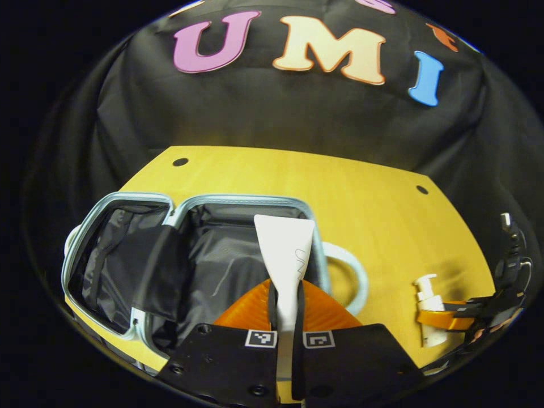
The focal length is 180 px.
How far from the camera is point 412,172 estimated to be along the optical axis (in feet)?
1.983

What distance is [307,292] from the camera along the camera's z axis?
11.4 centimetres

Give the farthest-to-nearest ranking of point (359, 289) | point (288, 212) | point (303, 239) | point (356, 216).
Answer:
point (356, 216) → point (288, 212) → point (359, 289) → point (303, 239)

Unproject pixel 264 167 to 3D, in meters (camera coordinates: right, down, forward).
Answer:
(-0.023, -0.124, 0.535)

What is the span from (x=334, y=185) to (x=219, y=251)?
0.357 m

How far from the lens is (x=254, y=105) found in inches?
20.40

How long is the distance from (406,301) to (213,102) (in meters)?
0.802

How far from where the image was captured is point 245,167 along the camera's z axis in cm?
53.1

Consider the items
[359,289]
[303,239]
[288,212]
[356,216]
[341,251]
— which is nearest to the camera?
[303,239]

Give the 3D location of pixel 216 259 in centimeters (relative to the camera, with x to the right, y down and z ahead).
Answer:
(-9.1, 10.1, 27.0)

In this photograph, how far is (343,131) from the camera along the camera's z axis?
0.562 meters

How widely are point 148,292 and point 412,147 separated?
0.908 meters

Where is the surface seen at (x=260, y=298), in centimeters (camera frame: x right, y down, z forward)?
(-0.9, 7.3, 10.8)

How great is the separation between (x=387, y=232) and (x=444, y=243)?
20.5cm

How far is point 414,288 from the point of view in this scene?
232 millimetres

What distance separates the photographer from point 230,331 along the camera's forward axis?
0.064 metres

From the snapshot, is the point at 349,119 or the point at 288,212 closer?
the point at 288,212

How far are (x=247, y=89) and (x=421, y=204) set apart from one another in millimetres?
696

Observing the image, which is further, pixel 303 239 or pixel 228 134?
pixel 228 134

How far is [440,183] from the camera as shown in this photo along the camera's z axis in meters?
0.537

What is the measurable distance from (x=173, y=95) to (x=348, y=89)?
0.607 meters

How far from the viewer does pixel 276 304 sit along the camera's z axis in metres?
0.108

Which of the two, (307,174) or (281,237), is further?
(307,174)
